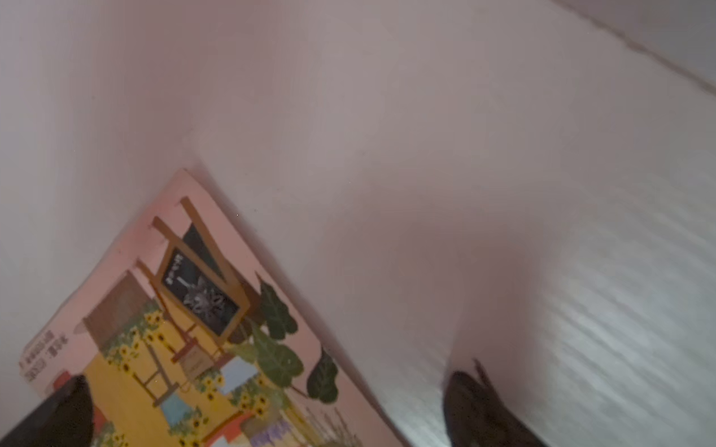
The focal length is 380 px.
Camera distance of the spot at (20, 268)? 12.8 cm
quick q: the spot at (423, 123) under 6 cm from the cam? No
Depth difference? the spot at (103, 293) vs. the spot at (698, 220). 2.5 cm
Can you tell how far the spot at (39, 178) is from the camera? 11.8 cm
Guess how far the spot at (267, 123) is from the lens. 10.5 cm
